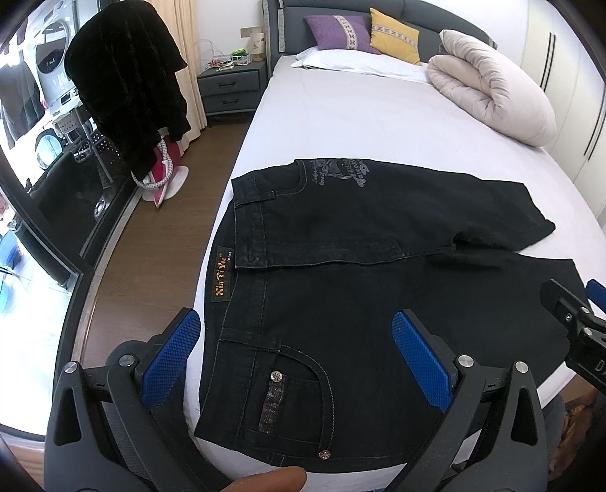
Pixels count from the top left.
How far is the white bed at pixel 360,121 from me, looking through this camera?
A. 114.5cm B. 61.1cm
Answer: B
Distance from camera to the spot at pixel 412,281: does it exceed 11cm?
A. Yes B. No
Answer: A
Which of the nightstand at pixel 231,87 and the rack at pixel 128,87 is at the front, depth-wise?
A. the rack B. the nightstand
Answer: A
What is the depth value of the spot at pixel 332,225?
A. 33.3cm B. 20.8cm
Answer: A
